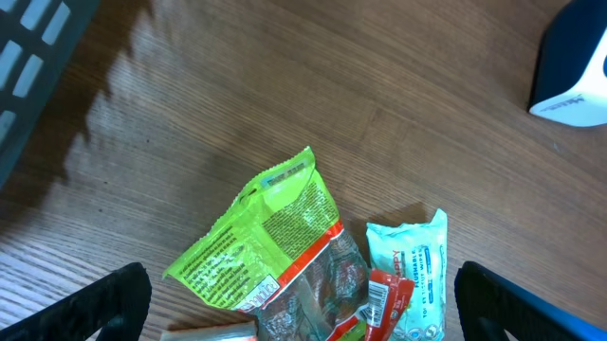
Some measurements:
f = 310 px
The Euclidean distance from the gripper fingertips to the barcode @ x=377, y=289 is 17 centimeters.
The Euclidean distance from the gripper fingertips to the packet @ x=408, y=246 is 20 centimeters.
